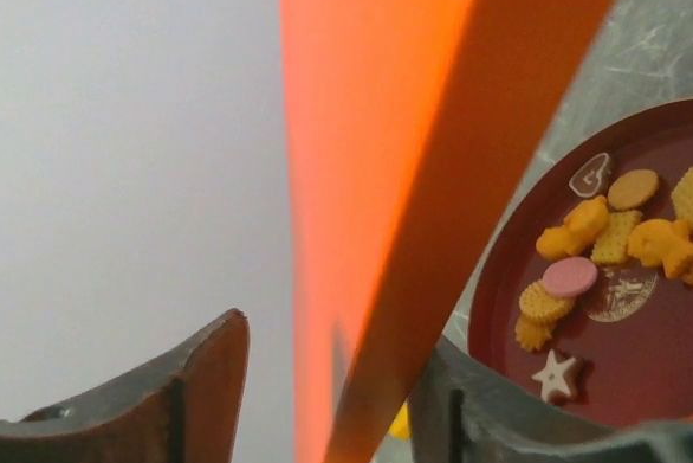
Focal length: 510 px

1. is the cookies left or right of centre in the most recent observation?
right
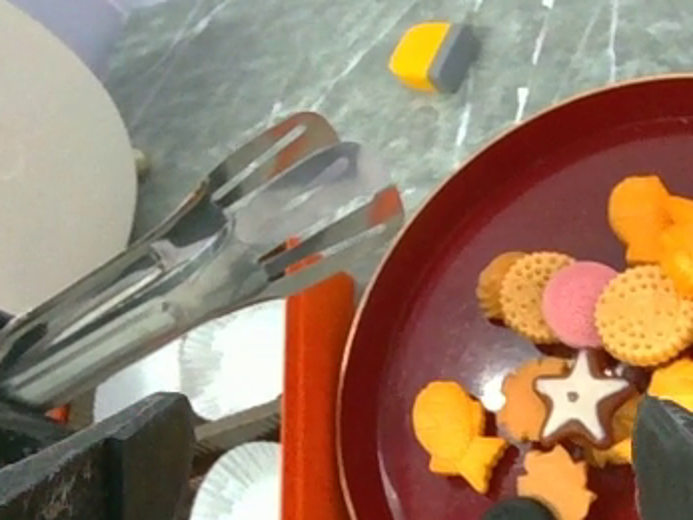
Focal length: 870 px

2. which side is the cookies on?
right
